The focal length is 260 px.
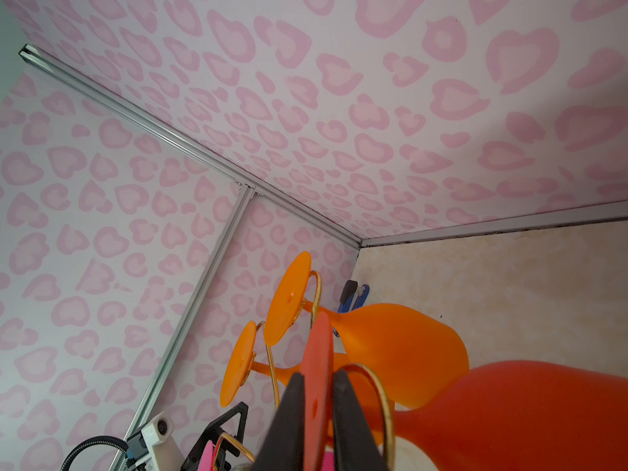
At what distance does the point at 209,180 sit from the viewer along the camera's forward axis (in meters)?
0.755

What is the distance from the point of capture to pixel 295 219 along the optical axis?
0.848m

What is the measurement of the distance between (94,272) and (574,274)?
0.922 metres

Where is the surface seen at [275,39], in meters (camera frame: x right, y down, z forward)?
(-0.051, -0.243, 0.350)

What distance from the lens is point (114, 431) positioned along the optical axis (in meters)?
0.634

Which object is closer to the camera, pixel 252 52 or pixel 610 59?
pixel 610 59

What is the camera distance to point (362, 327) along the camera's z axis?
0.733 ft

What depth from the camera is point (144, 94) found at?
611 mm

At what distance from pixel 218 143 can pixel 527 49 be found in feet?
2.068

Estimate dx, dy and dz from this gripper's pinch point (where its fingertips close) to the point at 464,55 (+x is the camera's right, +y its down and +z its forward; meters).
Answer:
(0.155, -0.225, 0.177)

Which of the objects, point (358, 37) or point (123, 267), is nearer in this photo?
point (358, 37)

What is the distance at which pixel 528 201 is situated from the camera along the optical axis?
0.408 m

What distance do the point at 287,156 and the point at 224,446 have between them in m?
0.520

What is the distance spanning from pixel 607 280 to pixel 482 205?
0.195 m

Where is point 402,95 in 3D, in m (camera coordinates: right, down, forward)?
(0.115, -0.171, 0.344)

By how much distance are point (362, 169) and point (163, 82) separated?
44.1 cm

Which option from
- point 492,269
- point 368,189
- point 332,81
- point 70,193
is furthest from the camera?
point 70,193

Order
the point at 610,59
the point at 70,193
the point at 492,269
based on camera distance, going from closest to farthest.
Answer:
the point at 610,59 < the point at 492,269 < the point at 70,193

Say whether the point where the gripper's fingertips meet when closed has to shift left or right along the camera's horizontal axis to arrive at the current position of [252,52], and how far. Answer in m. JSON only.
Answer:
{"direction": "left", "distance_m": 0.090}

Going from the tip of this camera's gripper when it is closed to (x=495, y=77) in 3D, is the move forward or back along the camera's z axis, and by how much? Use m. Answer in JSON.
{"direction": "forward", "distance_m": 0.182}

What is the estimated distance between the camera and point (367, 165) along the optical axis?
0.508m

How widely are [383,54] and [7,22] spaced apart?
2.554ft

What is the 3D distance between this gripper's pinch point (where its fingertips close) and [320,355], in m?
0.011

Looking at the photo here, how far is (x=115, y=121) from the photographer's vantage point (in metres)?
0.677

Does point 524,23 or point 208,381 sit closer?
point 524,23

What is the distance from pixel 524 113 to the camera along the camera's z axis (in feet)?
0.969

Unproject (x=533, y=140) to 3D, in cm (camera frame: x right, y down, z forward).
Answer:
(26.9, -10.9, 31.9)
